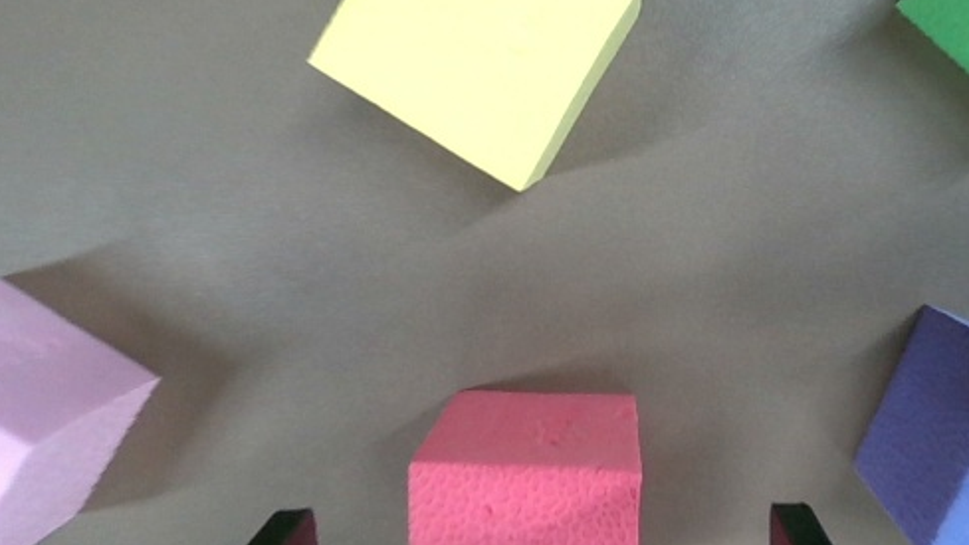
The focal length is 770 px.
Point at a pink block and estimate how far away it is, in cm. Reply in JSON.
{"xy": [526, 480], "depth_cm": 19.5}
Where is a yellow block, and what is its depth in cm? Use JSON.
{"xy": [482, 18], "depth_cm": 18.0}
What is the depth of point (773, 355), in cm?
25.3
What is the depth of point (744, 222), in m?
0.248
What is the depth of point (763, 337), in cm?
25.2
